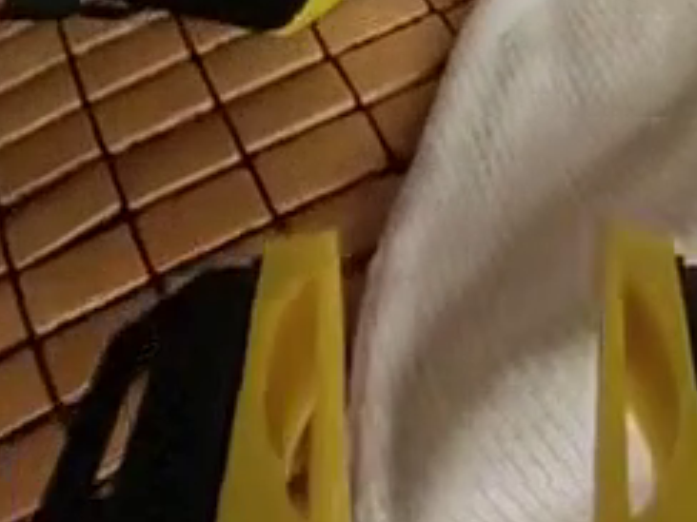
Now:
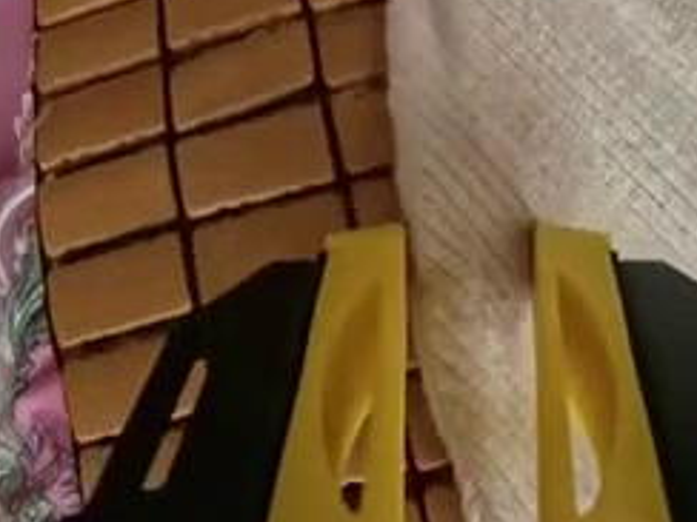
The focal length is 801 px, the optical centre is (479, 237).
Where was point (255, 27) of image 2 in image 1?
[66, 174]
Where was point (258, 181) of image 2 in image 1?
[88, 293]
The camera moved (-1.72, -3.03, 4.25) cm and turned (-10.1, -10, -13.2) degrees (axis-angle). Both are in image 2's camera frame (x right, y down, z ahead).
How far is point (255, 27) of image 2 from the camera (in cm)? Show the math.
In image 1: (66, 174)
Lens distortion: too large to triangulate
Estimated depth ≈ 19.0 cm
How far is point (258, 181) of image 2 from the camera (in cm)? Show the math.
In image 1: (88, 293)
Lens distortion: too large to triangulate
Estimated depth ≈ 17.7 cm
